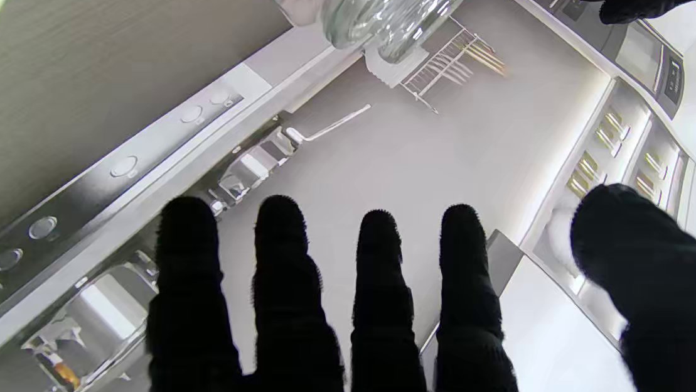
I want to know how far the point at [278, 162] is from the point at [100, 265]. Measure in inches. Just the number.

9.1

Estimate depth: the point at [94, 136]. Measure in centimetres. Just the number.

37.4

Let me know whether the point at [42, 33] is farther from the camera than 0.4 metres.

Nope

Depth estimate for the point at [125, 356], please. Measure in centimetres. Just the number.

37.9

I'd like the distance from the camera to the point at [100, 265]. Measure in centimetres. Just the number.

39.4

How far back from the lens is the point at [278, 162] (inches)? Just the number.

18.1

